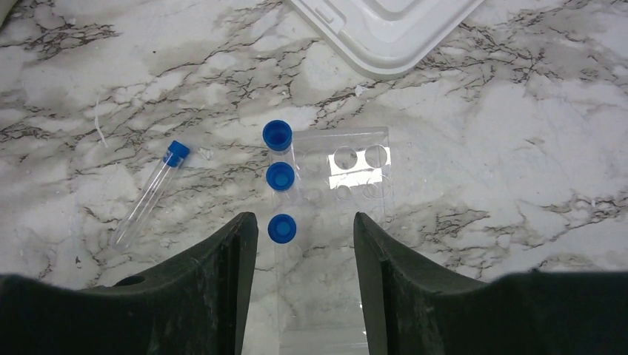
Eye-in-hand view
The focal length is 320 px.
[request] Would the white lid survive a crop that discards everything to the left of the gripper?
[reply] yes
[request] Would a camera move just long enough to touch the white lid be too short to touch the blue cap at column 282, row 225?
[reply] no
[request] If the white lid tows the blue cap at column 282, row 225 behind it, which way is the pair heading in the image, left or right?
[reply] right
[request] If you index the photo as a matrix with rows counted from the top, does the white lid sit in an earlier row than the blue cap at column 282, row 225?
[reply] yes
